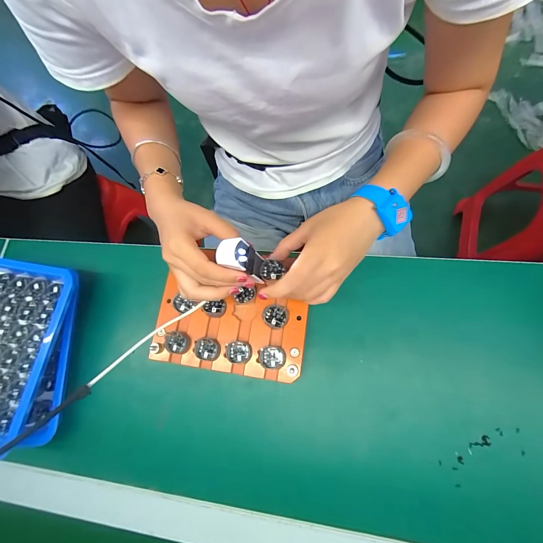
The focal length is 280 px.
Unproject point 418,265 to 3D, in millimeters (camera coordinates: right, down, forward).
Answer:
(185, -8, 353)

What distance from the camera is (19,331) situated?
0.352 m

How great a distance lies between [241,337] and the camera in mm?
343

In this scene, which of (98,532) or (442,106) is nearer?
(442,106)

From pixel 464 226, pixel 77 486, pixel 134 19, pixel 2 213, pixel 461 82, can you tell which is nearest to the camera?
pixel 134 19

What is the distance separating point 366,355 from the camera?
0.331 metres

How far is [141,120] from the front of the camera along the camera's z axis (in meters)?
0.353

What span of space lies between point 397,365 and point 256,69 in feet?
1.081

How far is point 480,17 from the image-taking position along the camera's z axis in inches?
7.67

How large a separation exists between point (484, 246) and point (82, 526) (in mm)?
2174

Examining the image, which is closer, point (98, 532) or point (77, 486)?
point (77, 486)

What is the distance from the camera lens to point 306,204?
16.83 inches

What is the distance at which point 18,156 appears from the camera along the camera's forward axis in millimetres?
568

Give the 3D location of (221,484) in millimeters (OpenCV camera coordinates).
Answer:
(-57, 240, 317)

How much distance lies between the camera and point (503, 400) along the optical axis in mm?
297

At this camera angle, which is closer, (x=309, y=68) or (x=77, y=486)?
(x=309, y=68)

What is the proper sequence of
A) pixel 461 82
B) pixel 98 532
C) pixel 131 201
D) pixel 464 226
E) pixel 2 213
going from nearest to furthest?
1. pixel 461 82
2. pixel 2 213
3. pixel 131 201
4. pixel 464 226
5. pixel 98 532

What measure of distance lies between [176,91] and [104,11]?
0.069 metres

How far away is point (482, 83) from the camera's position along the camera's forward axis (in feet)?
0.950

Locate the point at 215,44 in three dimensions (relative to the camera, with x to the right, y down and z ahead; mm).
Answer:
(-43, -174, 217)

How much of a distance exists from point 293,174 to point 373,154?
0.491 feet

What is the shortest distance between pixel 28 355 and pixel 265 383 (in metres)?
0.292

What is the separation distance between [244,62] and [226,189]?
28.7cm
